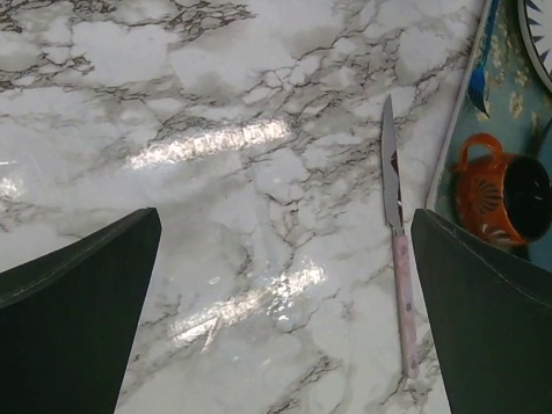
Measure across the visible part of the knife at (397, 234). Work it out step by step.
Real size ≈ 22.8 cm
Edge pixels: (382, 108), (414, 378)
Size in pixels = √((414 − 382)² + (378 − 108)²) = 272 px
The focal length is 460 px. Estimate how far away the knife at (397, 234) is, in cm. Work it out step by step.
Distance from the camera = focal length × real size ÷ size in pixels = 460 × 22.8 ÷ 272 = 38.6 cm
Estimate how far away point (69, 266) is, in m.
0.095
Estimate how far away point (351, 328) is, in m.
0.349
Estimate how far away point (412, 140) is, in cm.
40.5
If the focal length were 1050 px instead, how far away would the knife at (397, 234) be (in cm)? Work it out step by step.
Distance from the camera = focal length × real size ÷ size in pixels = 1050 × 22.8 ÷ 272 = 88.0 cm
